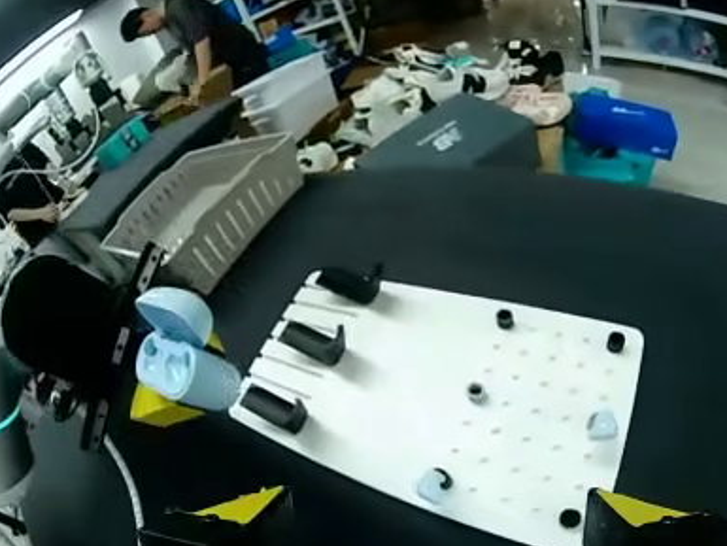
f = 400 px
Would you say point <152, 367> or the board at <397, 348> is farther from the camera?
the board at <397, 348>

Would you say point <297, 80> or point <450, 10> is farther from the camera?
point <450, 10>

Would you say point <333, 427> or point <490, 259> is farther from the camera?
point <490, 259>

Would you say point <648, 82> or point <524, 121> is farther from the camera?
point <648, 82>

What is the direct line distance between point <333, 427> and the board at <397, 348>?
7.6 cm

